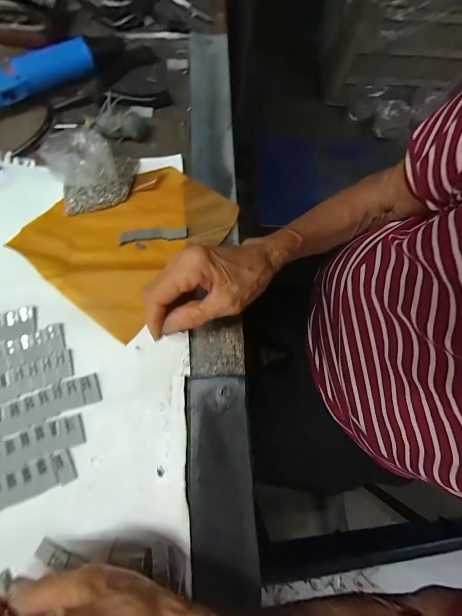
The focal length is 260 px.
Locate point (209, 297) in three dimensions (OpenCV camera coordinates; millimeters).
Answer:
(-16, -8, 195)

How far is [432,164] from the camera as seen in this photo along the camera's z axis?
0.712 ft

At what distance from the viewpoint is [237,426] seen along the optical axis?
24.8 cm

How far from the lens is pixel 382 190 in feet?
0.90

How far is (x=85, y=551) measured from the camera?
8.93 inches

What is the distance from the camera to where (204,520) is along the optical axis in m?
0.23

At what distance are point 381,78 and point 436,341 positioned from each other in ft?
4.90

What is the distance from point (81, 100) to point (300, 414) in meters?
0.54

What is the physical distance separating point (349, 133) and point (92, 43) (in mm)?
1361

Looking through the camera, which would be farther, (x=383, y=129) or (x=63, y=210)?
(x=383, y=129)

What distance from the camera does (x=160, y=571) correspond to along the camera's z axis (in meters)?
0.21

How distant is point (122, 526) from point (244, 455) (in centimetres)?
12.1

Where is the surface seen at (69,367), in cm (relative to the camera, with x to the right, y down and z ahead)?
(-16.0, 5.9, 26.0)

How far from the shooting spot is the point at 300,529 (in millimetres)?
808

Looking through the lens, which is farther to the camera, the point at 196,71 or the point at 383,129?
the point at 383,129

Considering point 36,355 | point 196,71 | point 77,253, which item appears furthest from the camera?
point 196,71

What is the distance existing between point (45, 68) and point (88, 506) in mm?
491

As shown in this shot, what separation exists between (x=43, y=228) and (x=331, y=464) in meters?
0.48

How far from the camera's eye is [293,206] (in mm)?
1111

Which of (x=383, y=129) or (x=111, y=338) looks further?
(x=383, y=129)

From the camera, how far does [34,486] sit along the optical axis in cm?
23.1

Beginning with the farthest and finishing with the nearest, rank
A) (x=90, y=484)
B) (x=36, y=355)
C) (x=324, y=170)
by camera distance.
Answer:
1. (x=324, y=170)
2. (x=36, y=355)
3. (x=90, y=484)

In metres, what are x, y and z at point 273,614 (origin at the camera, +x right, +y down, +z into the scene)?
(0.030, 0.220, 0.188)
